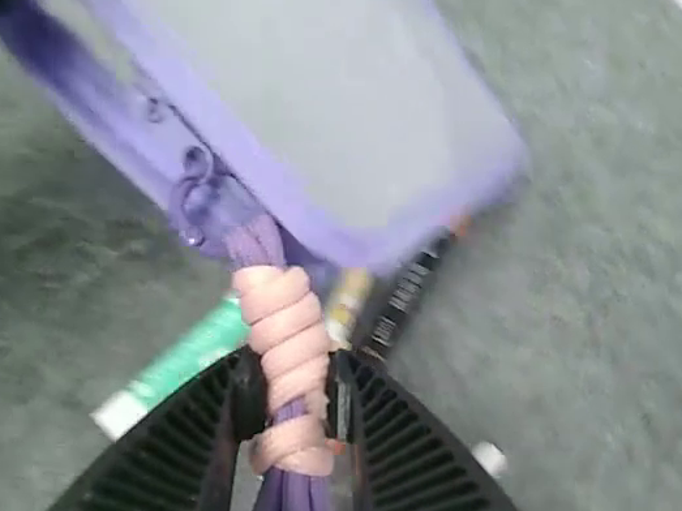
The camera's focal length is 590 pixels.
From the camera, how far is pixel [316, 426]? I need it in centimeters. Reply in plain English. I'd estimate 12.2 centimeters.
From where the camera stands, is pixel [472, 347] or pixel [374, 386] closer? Reply in plain English. Pixel [374, 386] sits closer.
Report the depth value at pixel [604, 428]. I need it in centimeters. Reply in plain English. 26.2 centimeters, roughly.
